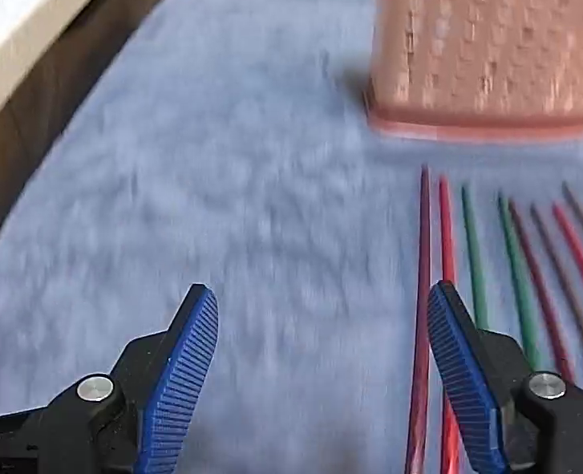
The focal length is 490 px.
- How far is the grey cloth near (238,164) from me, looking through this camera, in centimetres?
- about 31.8 cm
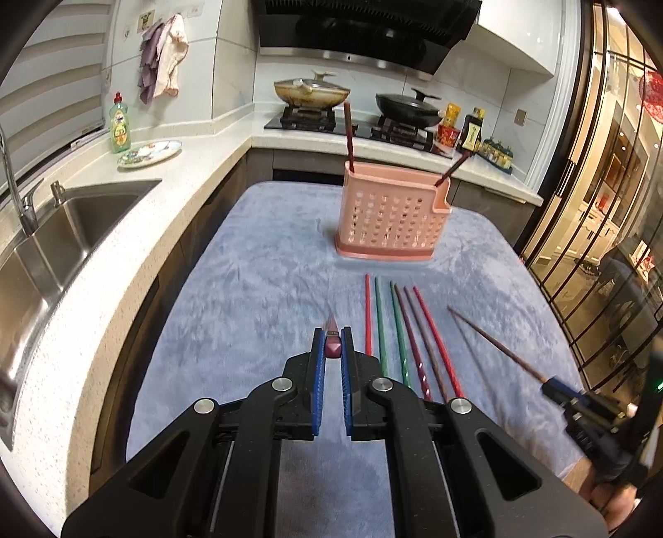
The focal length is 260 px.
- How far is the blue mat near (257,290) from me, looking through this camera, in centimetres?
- about 35.1 cm
